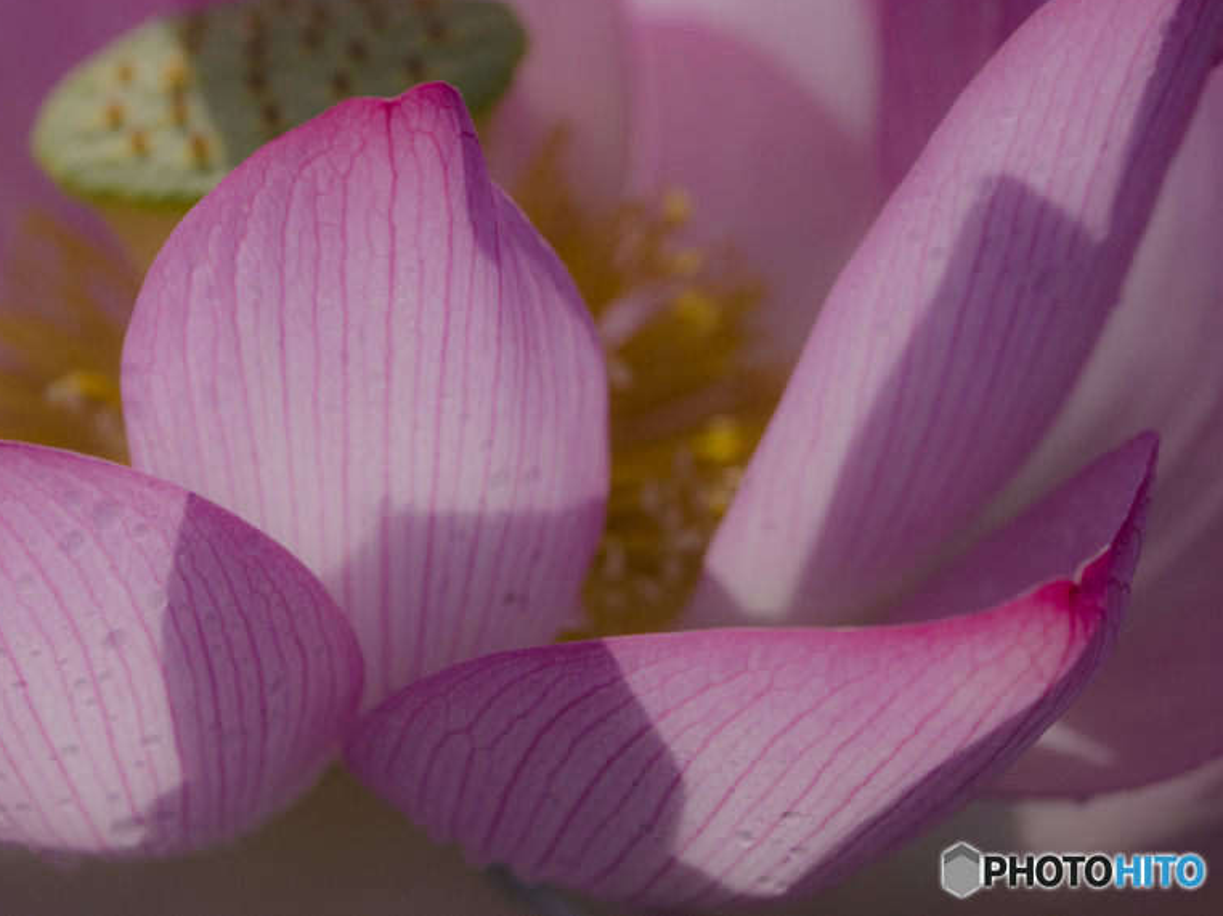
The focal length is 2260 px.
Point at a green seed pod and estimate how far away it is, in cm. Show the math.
Location: (257, 81)
Opposite edges: (36, 145), (509, 12)
Size in pixels = √((509 − 36)² + (145 − 12)²) = 491 px
Physical size ≈ 3.4 cm
Distance from the camera = focal length × physical size ÷ size in pixels = 2260 × 3.4 ÷ 491 = 15.6 cm
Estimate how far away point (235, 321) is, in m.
0.113
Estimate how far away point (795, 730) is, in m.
0.111
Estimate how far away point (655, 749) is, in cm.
11.3
